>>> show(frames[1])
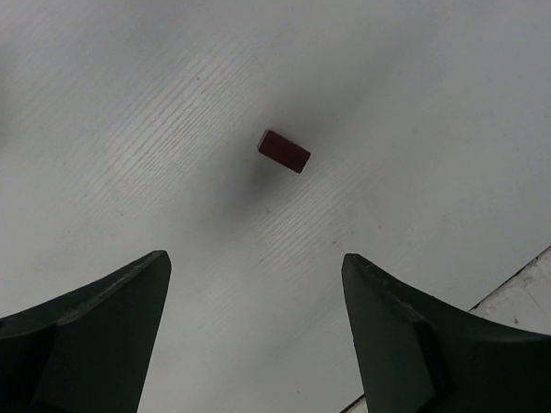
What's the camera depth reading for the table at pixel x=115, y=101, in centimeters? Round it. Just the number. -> 23
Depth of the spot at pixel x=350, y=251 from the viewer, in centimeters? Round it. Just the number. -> 27
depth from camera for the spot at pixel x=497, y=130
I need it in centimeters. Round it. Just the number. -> 26
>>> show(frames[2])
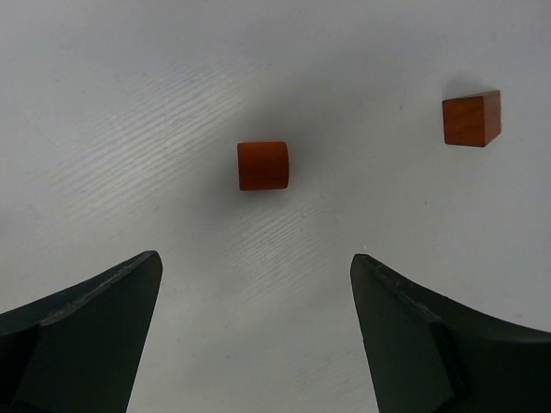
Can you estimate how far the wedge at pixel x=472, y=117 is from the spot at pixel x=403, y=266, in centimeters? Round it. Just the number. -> 11
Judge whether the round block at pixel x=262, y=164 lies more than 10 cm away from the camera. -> Yes.
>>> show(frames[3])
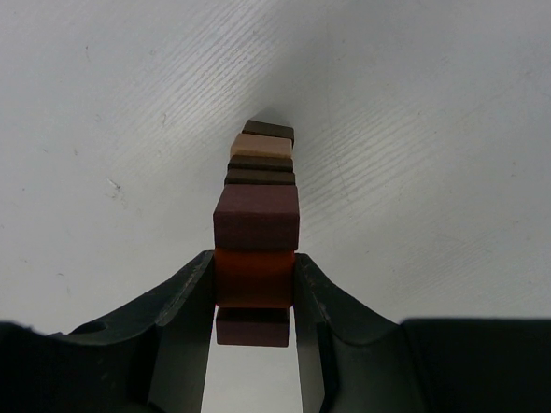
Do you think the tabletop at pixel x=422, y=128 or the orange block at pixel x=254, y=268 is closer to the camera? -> orange block
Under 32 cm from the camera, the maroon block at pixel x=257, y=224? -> Yes.
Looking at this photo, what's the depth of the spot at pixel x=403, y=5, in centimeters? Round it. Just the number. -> 20
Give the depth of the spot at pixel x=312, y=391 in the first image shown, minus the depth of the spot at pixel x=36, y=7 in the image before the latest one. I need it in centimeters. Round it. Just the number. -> 9
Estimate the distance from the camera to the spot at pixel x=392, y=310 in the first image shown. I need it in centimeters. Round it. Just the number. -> 9
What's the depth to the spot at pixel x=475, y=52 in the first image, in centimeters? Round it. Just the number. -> 25
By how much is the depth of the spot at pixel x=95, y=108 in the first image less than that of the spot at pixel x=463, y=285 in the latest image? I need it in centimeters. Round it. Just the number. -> 4
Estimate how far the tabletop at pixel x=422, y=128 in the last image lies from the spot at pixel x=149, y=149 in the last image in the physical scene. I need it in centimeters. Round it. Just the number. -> 17
